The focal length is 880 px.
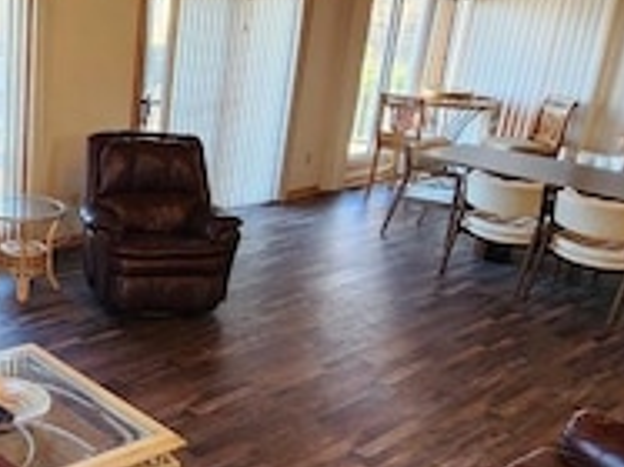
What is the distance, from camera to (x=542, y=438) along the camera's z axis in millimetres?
4386

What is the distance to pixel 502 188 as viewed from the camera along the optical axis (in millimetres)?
5951

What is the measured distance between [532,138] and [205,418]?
16.7 feet

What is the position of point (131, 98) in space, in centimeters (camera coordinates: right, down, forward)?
(-127, -96, 625)

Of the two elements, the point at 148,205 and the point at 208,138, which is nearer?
the point at 148,205

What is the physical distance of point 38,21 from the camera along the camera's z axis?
5.30m

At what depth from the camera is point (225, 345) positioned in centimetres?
484

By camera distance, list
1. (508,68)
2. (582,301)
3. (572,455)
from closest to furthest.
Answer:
(572,455) → (582,301) → (508,68)

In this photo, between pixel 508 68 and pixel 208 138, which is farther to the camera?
pixel 508 68

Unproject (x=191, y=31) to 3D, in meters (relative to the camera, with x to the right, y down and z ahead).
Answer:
(-0.89, -1.47, 6.58)

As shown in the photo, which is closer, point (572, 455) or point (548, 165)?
point (572, 455)

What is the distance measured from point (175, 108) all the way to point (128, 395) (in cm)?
308

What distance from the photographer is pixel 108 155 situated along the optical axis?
209 inches

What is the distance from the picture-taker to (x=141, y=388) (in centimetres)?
419

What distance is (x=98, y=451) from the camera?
9.61ft

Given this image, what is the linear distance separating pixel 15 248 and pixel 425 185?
3198 mm

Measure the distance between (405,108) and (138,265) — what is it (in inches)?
147

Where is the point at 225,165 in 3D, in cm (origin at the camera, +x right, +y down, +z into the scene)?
(-72, -55, 727)

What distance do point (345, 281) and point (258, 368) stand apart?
62.0 inches

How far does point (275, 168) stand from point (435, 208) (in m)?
1.32

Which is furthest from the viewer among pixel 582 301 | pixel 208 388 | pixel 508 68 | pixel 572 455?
pixel 508 68

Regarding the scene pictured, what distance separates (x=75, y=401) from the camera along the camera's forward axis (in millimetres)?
3251

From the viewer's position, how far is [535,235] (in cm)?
605
